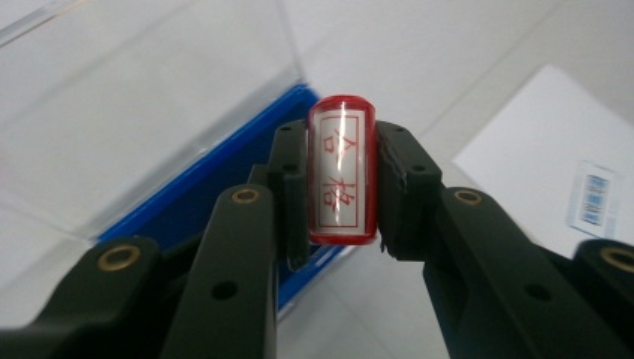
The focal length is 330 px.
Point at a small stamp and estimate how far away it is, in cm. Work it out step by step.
Pixel: (341, 171)
Endpoints: (342, 96), (342, 244)
Apparent size = 244 − 96 = 148 px
Real size ≈ 4.7 cm
Distance = focal length × real size ÷ apparent size = 330 × 4.7 ÷ 148 = 10.5 cm
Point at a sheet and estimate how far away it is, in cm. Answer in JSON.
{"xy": [546, 150], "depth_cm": 19.6}
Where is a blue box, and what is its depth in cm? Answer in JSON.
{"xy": [217, 171], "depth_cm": 16.6}
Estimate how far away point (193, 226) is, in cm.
15.8
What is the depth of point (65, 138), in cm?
17.8
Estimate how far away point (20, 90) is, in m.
0.183
